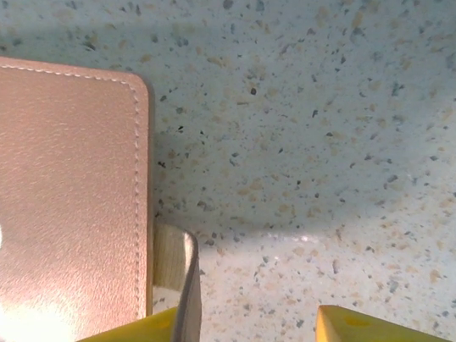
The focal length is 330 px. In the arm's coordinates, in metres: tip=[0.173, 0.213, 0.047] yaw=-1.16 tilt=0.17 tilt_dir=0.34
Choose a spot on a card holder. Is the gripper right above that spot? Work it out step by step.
Card holder: at (65, 130)
Where the gripper would land: (255, 259)
Gap right in the image ≈ -0.056 m
Gap up in the image ≈ 0.053 m
Image right, in the arm's axes = (cos(yaw), sin(yaw)) = (cos(-1.16), sin(-1.16)) = (0.399, -0.917)
Image up, in the arm's axes = (-sin(yaw), cos(yaw)) = (0.917, 0.399)
Move = gap right · image right + gap up · image up = -0.056 · (0.399, -0.917) + 0.053 · (0.917, 0.399) = (0.026, 0.072) m
Target = tip + move = (0.173, 0.213) + (0.026, 0.072) = (0.199, 0.285) m
Distance to move = √(0.026² + 0.072²) = 0.077 m
Lined up (within 0.02 m)? 0.077 ≥ 0.02, so no
